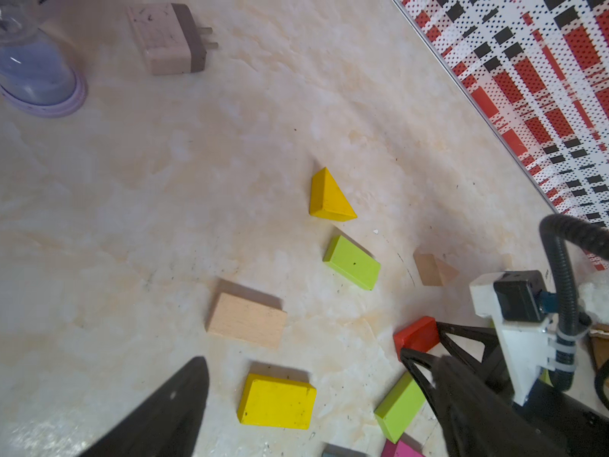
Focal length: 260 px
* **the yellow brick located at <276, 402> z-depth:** 21.2 cm.
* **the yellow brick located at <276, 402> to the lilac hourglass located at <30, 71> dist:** 26.2 cm.
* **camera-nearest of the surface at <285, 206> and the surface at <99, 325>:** The surface at <99, 325>.
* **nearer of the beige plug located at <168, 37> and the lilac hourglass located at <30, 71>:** The lilac hourglass.
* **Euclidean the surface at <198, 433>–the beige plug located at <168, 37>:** 23.9 cm.
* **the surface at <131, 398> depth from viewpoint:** 18.5 cm.
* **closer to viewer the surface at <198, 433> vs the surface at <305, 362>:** The surface at <198, 433>.
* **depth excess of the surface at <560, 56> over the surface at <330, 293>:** 11.5 cm.
